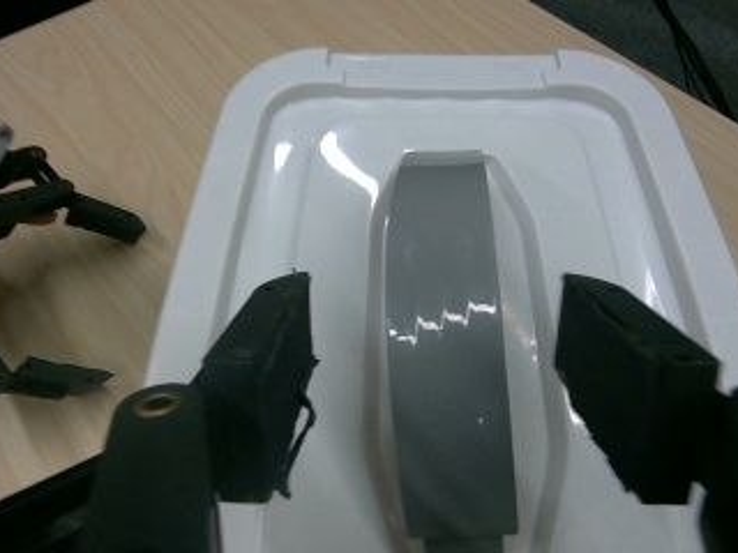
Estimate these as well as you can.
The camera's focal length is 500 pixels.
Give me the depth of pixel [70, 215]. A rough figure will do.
Along the camera's viewing axis, pixel [70, 215] is 293 millimeters out.

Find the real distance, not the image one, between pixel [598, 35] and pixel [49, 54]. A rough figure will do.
Measured point to point, pixel [598, 35] and pixel [49, 54] are 1434 millimeters apart.

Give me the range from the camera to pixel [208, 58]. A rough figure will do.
The camera sees pixel [208, 58] at a depth of 405 millimeters.

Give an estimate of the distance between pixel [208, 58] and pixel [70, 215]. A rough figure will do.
A string stretched from pixel [208, 58] to pixel [70, 215] would measure 184 millimeters.

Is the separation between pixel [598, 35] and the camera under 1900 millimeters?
Yep.

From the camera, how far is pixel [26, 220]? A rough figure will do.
The camera sees pixel [26, 220] at a depth of 278 millimeters.

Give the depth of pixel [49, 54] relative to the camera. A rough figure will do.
From the lens, pixel [49, 54] is about 415 millimeters away.

